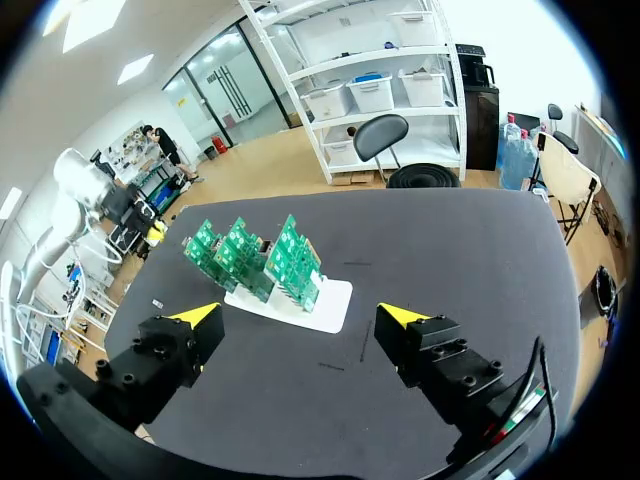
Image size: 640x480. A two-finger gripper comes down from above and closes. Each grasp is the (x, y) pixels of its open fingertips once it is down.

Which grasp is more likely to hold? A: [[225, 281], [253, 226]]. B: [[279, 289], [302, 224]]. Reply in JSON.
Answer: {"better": "A", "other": "off_balance"}

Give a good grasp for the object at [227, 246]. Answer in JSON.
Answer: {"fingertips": [[223, 282], [261, 225]]}

